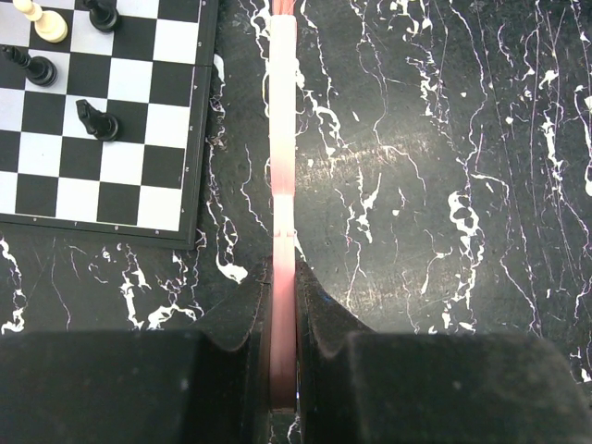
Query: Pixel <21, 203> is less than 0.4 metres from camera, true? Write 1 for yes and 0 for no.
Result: 1
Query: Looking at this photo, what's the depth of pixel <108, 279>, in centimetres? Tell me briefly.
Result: The depth of pixel <108, 279> is 33.2 centimetres.
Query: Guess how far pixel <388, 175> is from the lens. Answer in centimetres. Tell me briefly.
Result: Pixel <388, 175> sits 33.3 centimetres from the camera.
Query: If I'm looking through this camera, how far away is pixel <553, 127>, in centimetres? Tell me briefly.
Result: Pixel <553, 127> lies at roughly 33.3 centimetres from the camera.
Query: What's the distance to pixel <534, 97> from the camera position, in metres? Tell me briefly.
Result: Pixel <534, 97> appears at a camera distance of 0.333 metres.
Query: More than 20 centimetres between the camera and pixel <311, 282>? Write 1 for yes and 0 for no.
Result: 0
